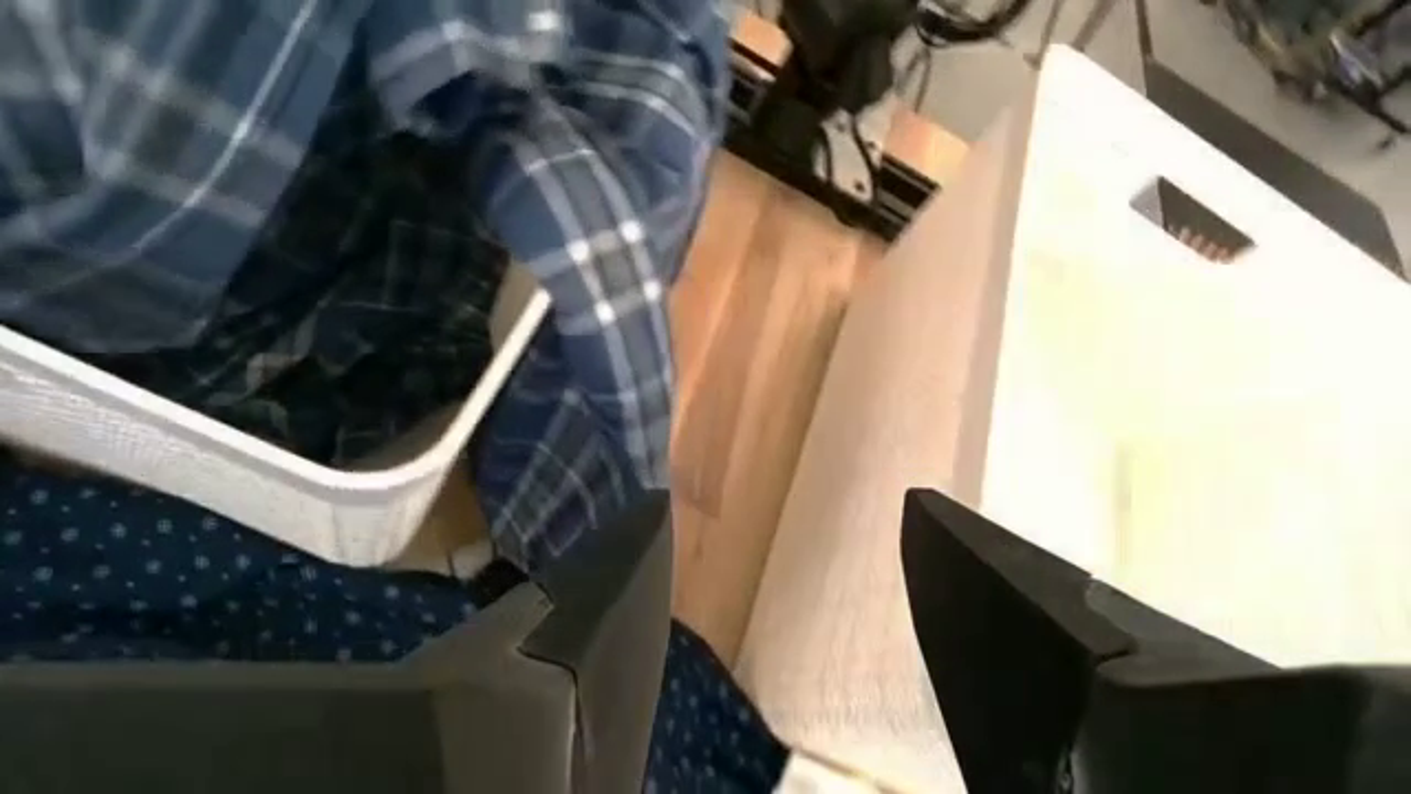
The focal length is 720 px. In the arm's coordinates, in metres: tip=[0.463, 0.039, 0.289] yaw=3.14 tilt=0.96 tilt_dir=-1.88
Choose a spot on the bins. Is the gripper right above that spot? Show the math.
Bins: pixel (905, 398)
Going straight down, the gripper lands at: (498, 723)
Gap right in the picture ~ 0.140 m
Gap up in the picture ~ 0.127 m
Picture right, in the arm's axes = (cos(yaw), sin(yaw)) = (cos(3.14), sin(3.14)) = (-1.000, 0.002)
Picture up, in the arm's axes = (-sin(yaw), cos(yaw)) = (-0.002, -1.000)
Move = gap right * picture right + gap up * picture up = 0.140 * (-1.000, 0.002) + 0.127 * (-0.002, -1.000) = (-0.140, -0.127) m
Target = tip + move = (0.463, 0.039) + (-0.140, -0.127) = (0.323, -0.088) m
Distance to move = sqrt((-0.140)**2 + (-0.127)**2) = 0.189 m
Lined up (within 0.02 m)? 0.189 >= 0.02, so no
